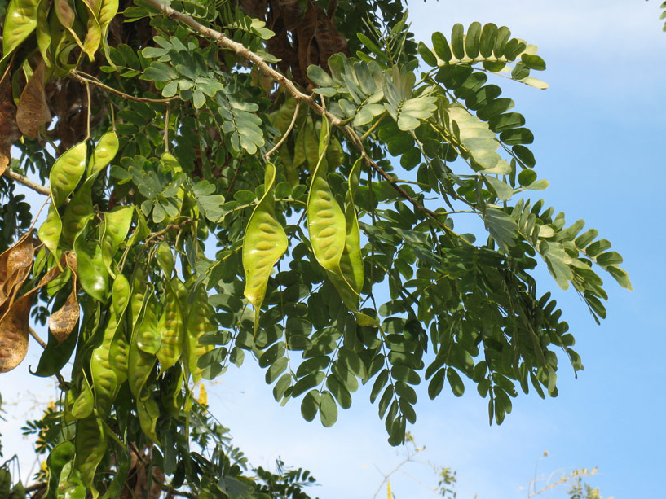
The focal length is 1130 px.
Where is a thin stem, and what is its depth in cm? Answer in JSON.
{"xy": [115, 91], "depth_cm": 76.7}
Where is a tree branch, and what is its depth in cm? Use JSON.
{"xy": [275, 77], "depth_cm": 70.8}
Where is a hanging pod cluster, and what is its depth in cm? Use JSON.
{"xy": [133, 367], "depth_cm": 67.5}
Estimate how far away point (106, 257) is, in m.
0.693
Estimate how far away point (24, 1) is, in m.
0.724
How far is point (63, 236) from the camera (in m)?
0.695
